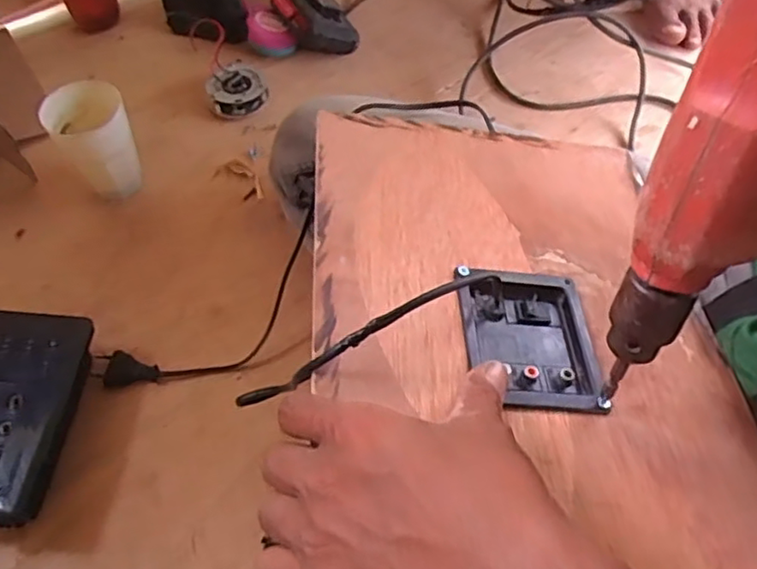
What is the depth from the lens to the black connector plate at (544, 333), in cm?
37.3
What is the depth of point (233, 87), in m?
0.728
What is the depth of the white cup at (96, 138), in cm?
64.4
